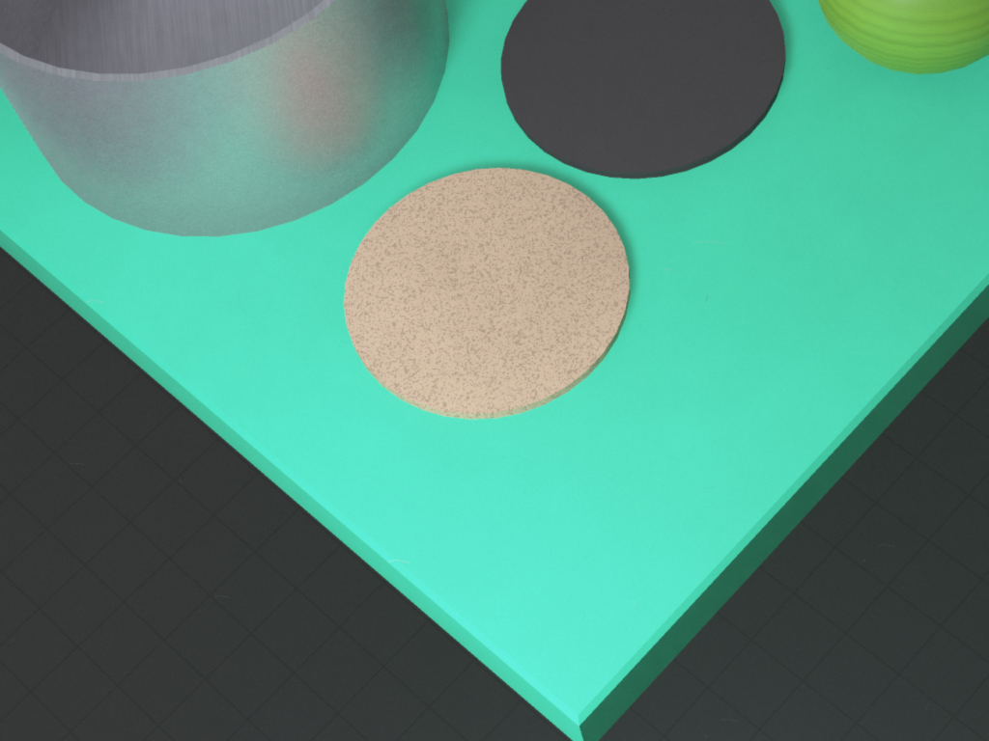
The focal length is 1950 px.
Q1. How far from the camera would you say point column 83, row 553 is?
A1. 158 cm

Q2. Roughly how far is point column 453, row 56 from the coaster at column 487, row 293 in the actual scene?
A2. 11 cm

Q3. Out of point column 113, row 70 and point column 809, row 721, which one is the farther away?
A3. point column 809, row 721

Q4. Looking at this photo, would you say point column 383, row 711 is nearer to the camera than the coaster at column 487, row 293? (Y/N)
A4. N

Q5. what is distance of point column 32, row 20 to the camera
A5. 75 cm

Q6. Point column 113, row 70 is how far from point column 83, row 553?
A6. 89 cm

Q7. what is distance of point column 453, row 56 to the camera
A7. 73 cm

